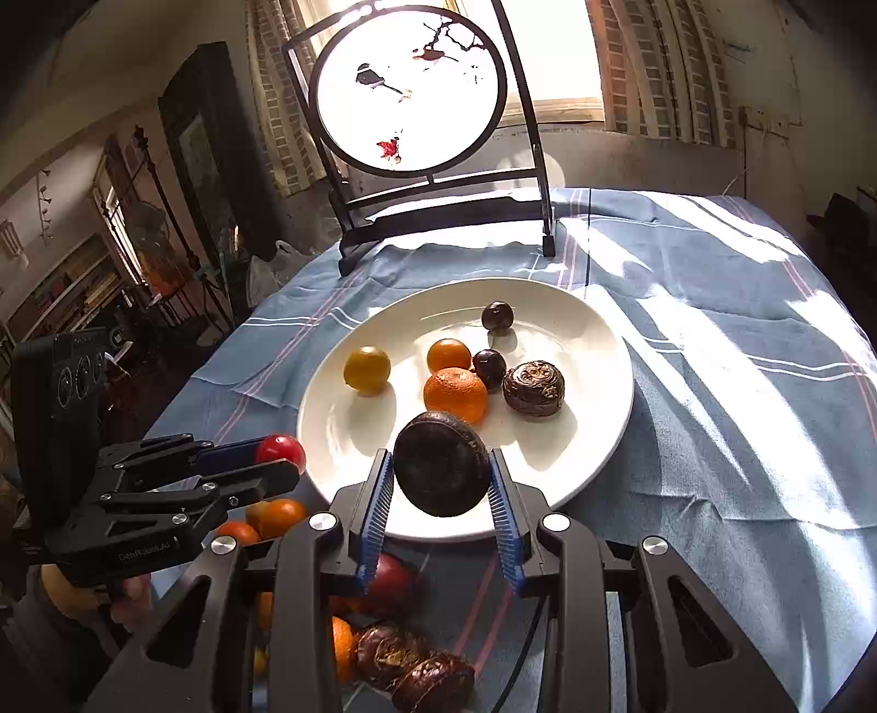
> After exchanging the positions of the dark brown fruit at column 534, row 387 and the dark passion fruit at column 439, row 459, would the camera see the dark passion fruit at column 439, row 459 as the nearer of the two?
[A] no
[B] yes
[A] no
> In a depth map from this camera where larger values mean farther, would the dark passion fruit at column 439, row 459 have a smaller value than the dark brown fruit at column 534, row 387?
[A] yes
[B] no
[A] yes
